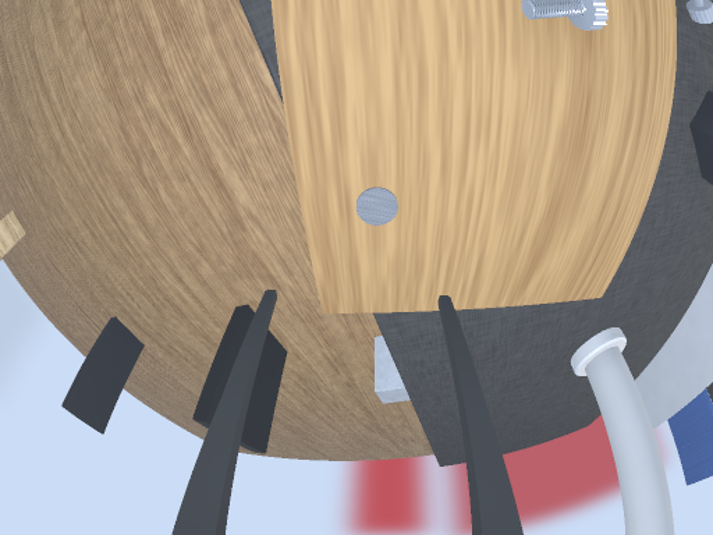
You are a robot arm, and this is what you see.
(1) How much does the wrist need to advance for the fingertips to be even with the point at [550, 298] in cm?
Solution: 5 cm
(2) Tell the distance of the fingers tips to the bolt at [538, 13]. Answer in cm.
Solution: 18 cm
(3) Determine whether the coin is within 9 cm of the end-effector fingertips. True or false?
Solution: true
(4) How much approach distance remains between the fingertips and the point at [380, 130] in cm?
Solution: 6 cm
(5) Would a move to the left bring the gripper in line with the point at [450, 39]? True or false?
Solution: false
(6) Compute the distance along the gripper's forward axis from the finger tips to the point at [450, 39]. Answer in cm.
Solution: 6 cm
